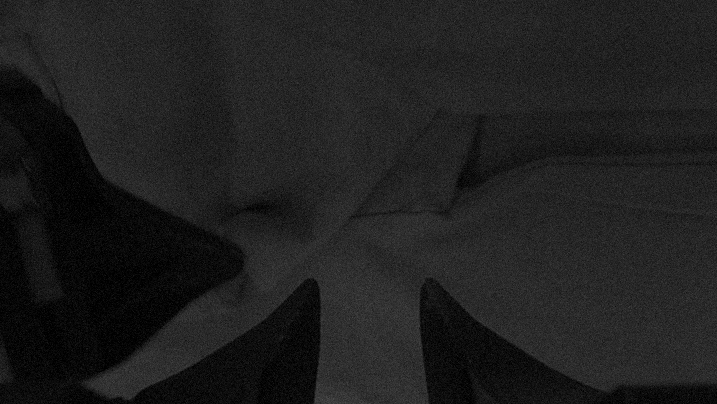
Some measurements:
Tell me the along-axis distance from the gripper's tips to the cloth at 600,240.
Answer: 3.6 cm
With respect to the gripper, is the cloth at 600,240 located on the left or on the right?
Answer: right
